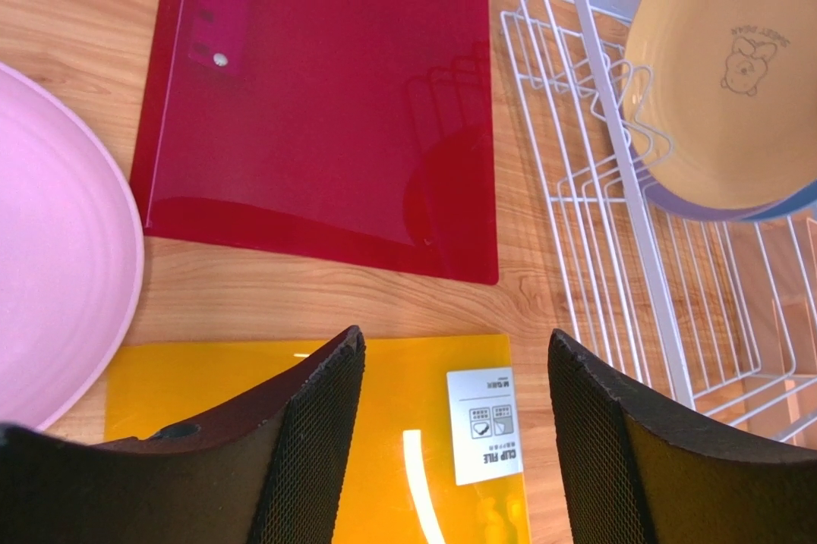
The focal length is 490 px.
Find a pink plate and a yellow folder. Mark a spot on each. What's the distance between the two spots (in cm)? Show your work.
Pink plate: pixel (53, 240), depth ≈ 23.0 cm
Yellow folder: pixel (171, 378), depth ≈ 25.2 cm
Gap in the image plane ≈ 8.2 cm
Depth gap = 25.2 - 23.0 = 2.2 cm
Distance = √(gap in the image plane² + depth gap²) = √(8.2² + 2.2²) = 8.5 cm
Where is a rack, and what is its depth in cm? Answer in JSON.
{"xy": [714, 308], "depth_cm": 54.1}
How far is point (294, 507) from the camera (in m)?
0.085
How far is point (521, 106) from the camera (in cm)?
44.2
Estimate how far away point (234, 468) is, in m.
0.063
